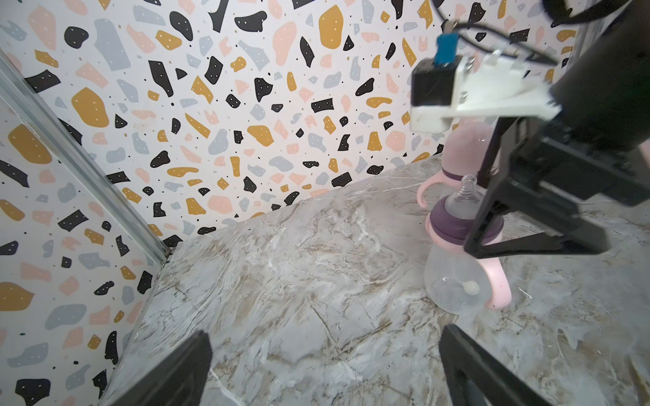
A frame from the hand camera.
What depth does the camera see the spot at <392, 199> at?
a: 26 centimetres
b: 52 centimetres

b

Can you tell if the spot at <296, 350> is closer to the camera than the spot at <476, 35>?
a: No
b: Yes

b

the depth at the spot at <532, 34>?
a: 80 centimetres
b: 38 centimetres
c: 55 centimetres

c

I'm trying to tell which is farther from the camera, the spot at <134, 28> or the spot at <453, 330>.
a: the spot at <134, 28>
b: the spot at <453, 330>

a

